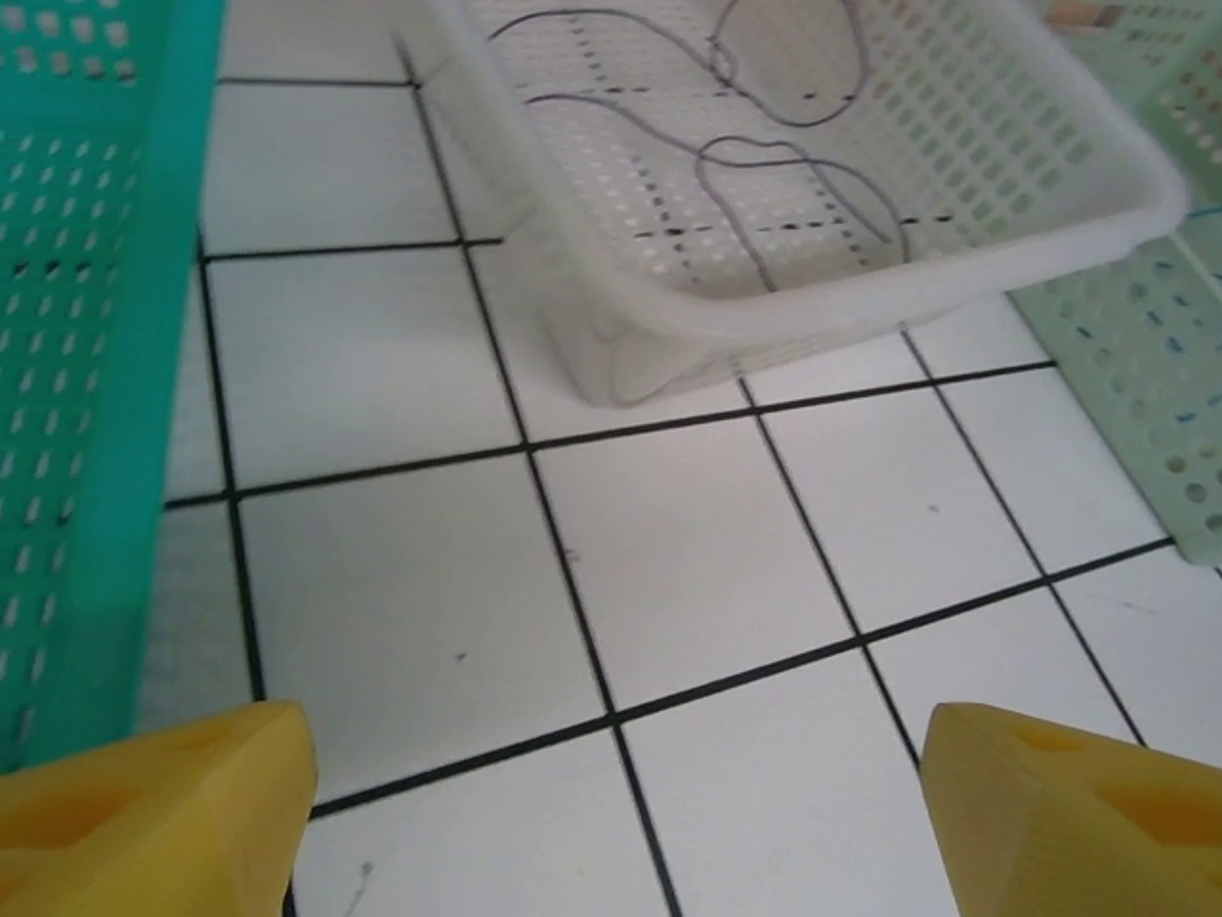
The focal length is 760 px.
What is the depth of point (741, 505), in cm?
29.0
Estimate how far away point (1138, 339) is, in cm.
33.7
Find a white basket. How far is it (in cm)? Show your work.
Location: (1070, 153)
Endpoints: (482, 204), (1186, 204)
Span in pixels = 1186 − 482 = 704 px
Actual span ≈ 27.7 cm
Depth = focal length × actual span / span in pixels = 760 × 27.7 / 704 = 29.9 cm
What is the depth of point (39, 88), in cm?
28.1
